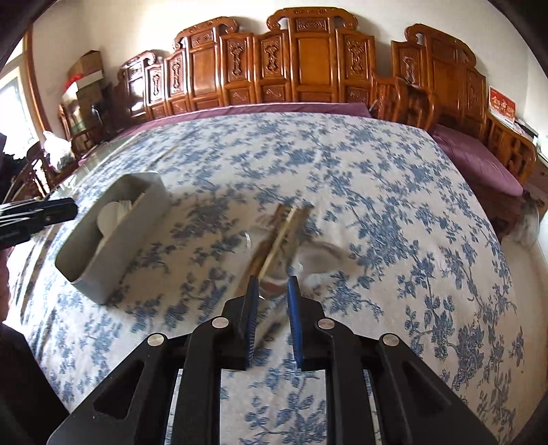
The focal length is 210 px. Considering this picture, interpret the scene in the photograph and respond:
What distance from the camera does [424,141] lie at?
40.9 cm

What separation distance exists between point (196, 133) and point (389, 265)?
56.9 centimetres

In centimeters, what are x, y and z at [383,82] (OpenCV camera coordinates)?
(45.5, -61.4, 61.8)

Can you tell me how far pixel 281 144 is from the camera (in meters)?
0.40

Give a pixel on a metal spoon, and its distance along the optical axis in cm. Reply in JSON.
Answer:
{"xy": [321, 256], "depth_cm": 21.9}

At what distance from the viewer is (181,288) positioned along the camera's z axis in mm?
207

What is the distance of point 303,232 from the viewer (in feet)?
0.80

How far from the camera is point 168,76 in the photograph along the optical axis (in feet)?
3.60

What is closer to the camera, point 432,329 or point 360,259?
point 432,329

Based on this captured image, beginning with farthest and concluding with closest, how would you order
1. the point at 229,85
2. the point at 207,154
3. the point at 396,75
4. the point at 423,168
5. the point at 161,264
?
the point at 229,85
the point at 396,75
the point at 207,154
the point at 423,168
the point at 161,264

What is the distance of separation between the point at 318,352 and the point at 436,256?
0.22 metres

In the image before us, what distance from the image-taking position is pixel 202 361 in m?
0.06

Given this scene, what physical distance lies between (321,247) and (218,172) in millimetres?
231

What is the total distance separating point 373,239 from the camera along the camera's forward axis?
0.23m

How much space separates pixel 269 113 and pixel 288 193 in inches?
16.25

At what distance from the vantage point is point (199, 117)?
1.04 m

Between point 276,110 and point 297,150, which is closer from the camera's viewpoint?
point 297,150

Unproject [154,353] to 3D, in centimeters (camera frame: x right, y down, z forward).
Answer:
(-4.4, 4.5, 5.9)
